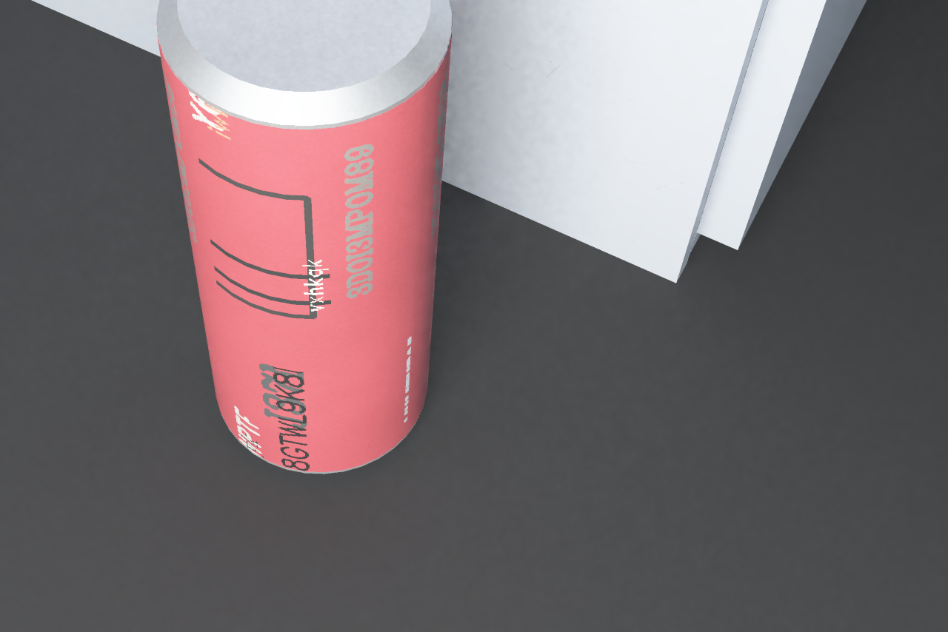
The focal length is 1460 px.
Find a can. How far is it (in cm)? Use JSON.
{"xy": [312, 212], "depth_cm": 26.8}
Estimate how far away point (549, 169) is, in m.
0.385
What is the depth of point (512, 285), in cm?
39.2
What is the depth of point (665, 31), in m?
0.330
